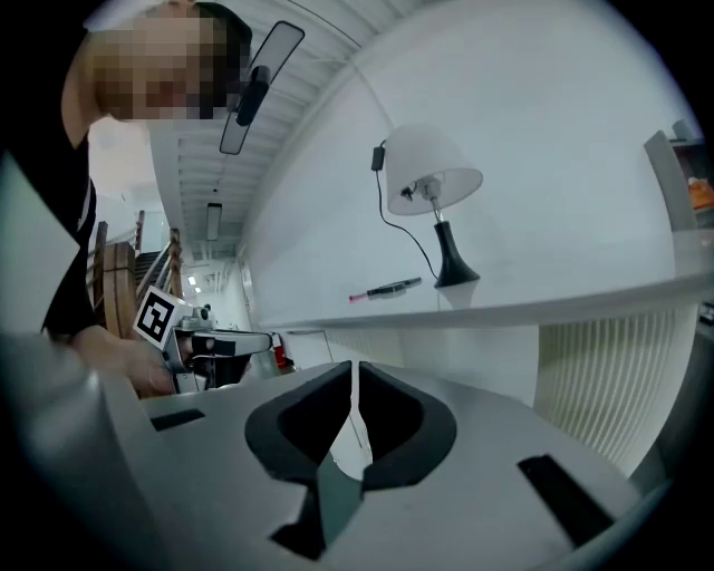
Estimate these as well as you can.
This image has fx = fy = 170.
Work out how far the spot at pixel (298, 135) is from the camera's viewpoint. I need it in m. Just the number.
1.207
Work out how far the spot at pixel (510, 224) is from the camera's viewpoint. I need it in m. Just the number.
0.456
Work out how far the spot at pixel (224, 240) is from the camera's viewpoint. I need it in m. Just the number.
2.680
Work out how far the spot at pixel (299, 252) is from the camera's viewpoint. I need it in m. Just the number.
1.385
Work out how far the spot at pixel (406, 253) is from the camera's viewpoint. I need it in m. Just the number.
0.757
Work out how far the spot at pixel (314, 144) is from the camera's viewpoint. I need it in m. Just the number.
1.084
